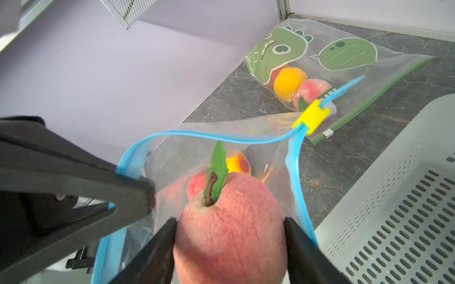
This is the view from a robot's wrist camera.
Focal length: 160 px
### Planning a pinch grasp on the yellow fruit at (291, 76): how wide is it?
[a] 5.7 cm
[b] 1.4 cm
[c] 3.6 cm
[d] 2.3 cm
a

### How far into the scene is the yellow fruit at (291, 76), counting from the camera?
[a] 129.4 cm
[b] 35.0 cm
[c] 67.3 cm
b

